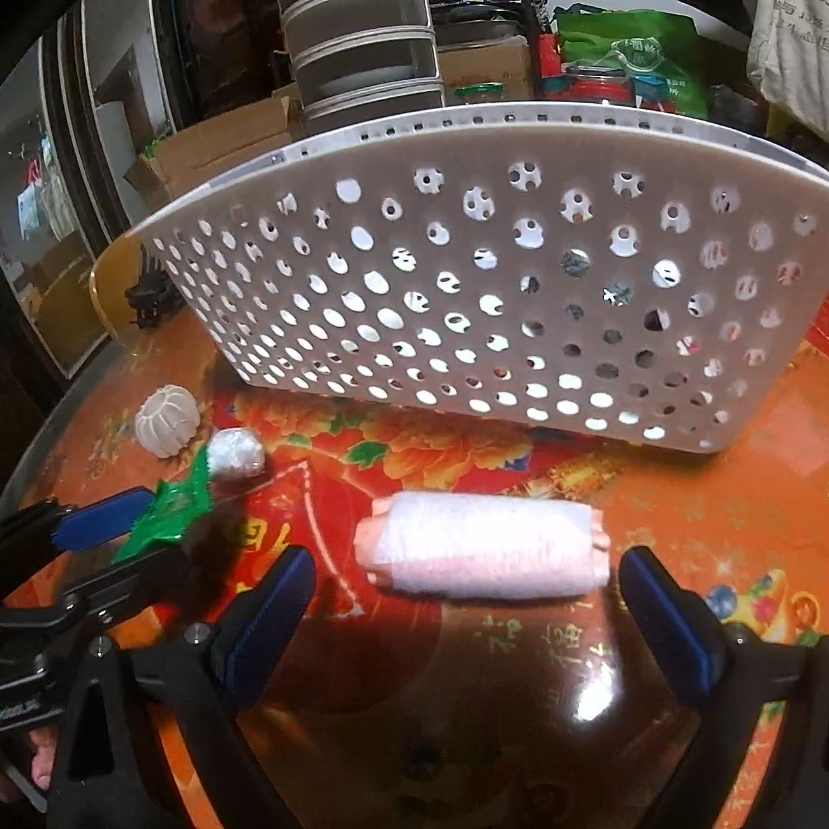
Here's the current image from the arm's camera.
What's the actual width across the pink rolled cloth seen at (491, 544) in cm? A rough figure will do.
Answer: 3
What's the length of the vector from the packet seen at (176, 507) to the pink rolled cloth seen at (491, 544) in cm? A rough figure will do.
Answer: 12
